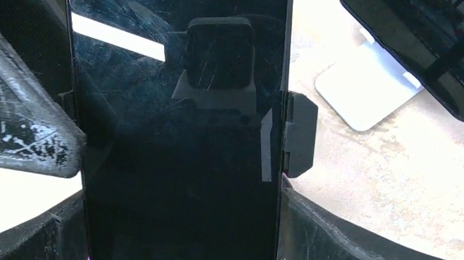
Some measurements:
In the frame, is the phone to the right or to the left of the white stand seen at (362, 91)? Left.
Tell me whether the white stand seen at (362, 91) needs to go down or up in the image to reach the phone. Down.
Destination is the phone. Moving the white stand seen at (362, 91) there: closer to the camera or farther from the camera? Closer.
